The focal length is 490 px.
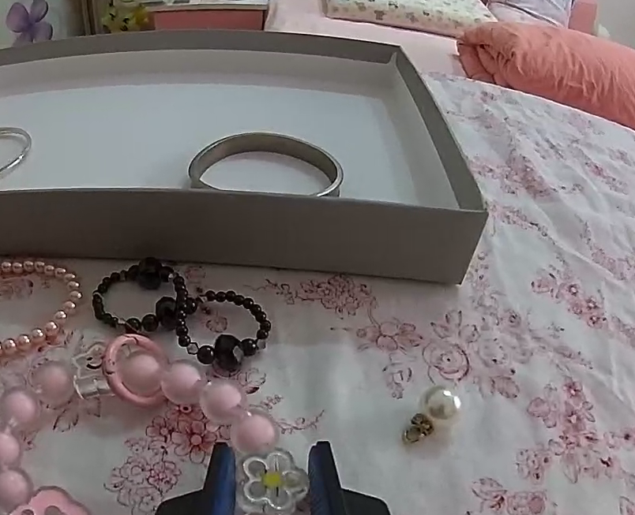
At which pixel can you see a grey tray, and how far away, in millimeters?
(132, 240), 167 millimeters

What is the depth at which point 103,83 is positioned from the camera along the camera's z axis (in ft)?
1.004

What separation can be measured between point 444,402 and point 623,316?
117 mm

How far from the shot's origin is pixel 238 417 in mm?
129

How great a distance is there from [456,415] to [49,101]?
1.025ft

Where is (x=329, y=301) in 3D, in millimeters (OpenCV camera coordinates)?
(4, 16, 172)

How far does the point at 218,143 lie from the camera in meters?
0.227

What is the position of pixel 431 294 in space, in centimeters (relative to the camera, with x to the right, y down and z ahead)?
(4.3, 1.3, 18.1)

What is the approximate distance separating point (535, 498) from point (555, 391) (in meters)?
0.043

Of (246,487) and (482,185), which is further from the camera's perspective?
(482,185)

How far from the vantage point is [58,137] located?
0.248 m

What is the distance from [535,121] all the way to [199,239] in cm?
29.0

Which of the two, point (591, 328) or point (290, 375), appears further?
point (591, 328)

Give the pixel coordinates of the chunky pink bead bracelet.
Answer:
(132, 441)

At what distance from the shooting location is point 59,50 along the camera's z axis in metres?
0.305

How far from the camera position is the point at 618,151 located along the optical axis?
341 millimetres

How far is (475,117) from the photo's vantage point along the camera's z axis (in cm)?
32.1

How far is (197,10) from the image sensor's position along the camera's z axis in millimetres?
1728

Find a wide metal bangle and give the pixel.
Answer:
(264,163)

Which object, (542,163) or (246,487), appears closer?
(246,487)
